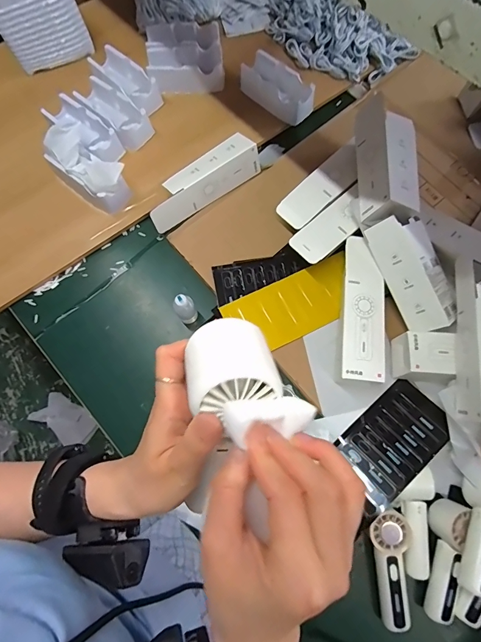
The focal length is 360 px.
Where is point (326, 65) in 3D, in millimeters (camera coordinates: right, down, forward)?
(194, -580, 818)

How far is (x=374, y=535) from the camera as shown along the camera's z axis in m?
0.515

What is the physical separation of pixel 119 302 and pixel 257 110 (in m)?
0.514

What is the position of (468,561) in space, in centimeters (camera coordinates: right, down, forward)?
(30.4, 32.0, 48.0)

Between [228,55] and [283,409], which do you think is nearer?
[283,409]

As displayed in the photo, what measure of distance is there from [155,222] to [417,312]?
1.553 ft

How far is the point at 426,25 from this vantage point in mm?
249

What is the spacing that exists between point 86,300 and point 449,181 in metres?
0.743

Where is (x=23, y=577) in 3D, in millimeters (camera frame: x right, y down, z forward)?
(-138, 163, 230)

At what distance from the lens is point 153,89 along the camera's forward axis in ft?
2.496

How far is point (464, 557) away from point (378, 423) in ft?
0.649

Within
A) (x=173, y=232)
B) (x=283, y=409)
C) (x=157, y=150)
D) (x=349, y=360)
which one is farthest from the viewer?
(x=157, y=150)

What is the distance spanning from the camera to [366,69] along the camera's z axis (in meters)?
0.806

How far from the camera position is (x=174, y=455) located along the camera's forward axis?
0.721ft

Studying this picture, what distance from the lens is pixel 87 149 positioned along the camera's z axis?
2.275ft

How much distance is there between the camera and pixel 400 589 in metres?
0.504

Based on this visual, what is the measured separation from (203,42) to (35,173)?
0.485 m

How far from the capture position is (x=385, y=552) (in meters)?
0.513

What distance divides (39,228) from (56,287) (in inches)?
4.86

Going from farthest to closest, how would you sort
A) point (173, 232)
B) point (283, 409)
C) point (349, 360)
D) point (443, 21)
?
1. point (173, 232)
2. point (349, 360)
3. point (443, 21)
4. point (283, 409)

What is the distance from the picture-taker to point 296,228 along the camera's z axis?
62.5cm

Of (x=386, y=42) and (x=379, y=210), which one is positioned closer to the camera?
(x=379, y=210)

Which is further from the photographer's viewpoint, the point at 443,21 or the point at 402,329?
the point at 402,329
